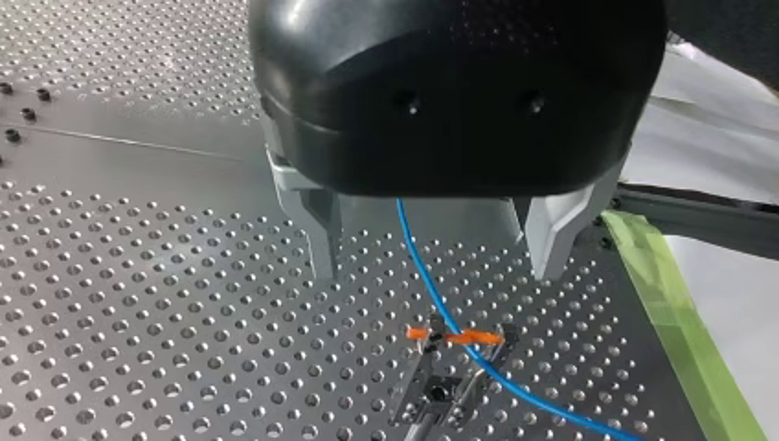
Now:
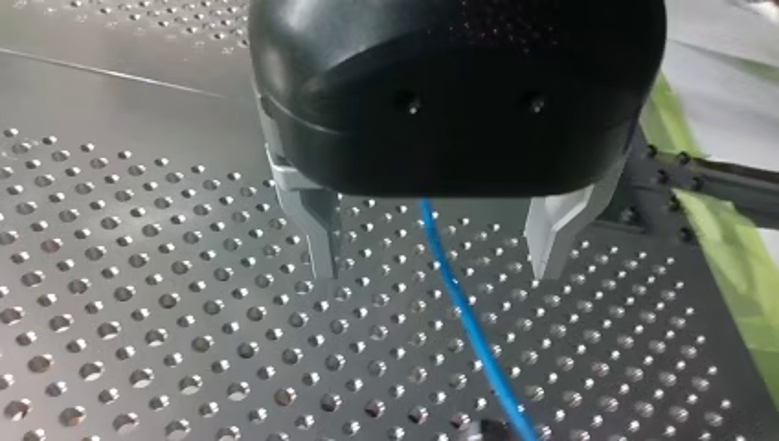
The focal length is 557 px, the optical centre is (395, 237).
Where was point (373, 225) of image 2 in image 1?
[368, 249]
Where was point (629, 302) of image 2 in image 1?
[562, 295]
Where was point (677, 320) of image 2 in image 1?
[598, 306]
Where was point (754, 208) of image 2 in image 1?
[662, 219]
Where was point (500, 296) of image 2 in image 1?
[464, 297]
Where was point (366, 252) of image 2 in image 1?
[364, 269]
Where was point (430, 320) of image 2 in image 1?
[415, 315]
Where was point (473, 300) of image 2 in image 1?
[444, 299]
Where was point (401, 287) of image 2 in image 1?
[391, 293]
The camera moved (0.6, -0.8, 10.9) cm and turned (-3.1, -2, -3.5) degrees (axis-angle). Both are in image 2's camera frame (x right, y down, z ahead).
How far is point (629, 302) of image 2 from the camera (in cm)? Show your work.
Match in image 1: (562, 295)
Lens distortion: small
With the camera's turn undone = (562, 295) rotated by (3.1, 2, 3.5) degrees = (580, 276)
Parallax in x = 580 − 629 = -49 px
Pixels from centre = 580 − 395 = 185 px
Depth = (focal length × move right − pixels from centre × move ahead) ÷ parallax = (557 × 0.6 − 185 × 10.9) ÷ (-49) = (334.2 − 2016.5) ÷ (-49) = -1682.3 ÷ (-49) = 34.3 cm
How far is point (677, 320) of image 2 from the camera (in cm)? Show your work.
Match in image 1: (598, 306)
Lens distortion: small
With the camera's turn undone = (598, 306) rotated by (3.1, 2, 3.5) degrees = (615, 289)
Parallax in x = 615 − 677 = -62 px
Pixels from centre = 615 − 395 = 220 px
Depth = (focal length × move right − pixels from centre × move ahead) ÷ parallax = (557 × 0.6 − 220 × 10.9) ÷ (-62) = (334.2 − 2398) ÷ (-62) = -2063.8 ÷ (-62) = 33.3 cm
